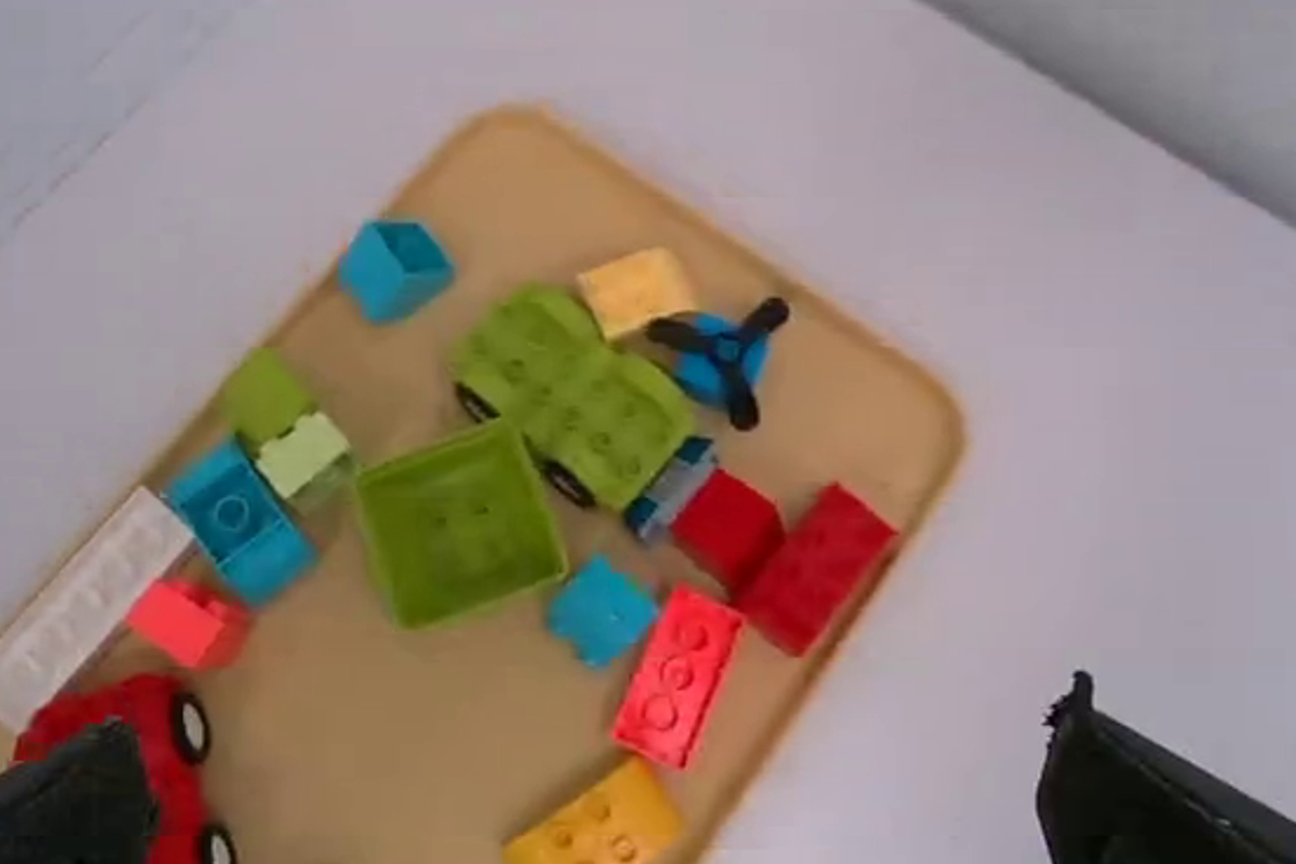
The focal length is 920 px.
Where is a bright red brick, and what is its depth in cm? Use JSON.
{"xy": [679, 677], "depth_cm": 35.2}
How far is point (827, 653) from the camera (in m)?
0.367
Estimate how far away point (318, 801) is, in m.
0.346
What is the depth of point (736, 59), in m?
0.448
